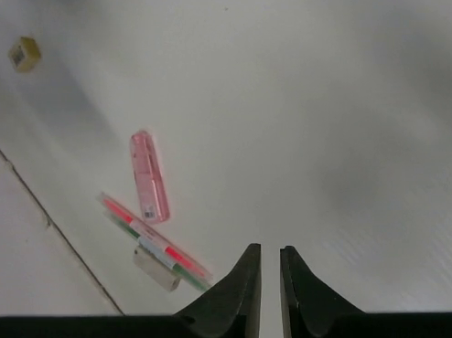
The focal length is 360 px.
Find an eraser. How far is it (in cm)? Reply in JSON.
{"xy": [23, 53], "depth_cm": 36.4}
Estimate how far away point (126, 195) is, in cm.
35.9
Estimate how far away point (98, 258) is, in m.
0.401
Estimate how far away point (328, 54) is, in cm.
24.2
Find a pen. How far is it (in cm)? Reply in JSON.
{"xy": [156, 237], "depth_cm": 34.9}
